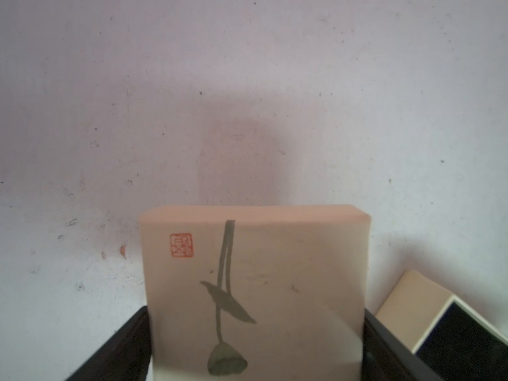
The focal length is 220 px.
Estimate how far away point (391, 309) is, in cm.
13.7
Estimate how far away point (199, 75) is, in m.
0.131
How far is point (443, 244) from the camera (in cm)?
14.2
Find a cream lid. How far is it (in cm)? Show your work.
Location: (292, 274)
Edge pixels: (147, 300), (364, 300)
Span in pixels = 364 - 147 = 217 px
Real span ≈ 8.2 cm
Depth = focal length · real span / span in pixels = 220 · 8.2 / 217 = 8.3 cm
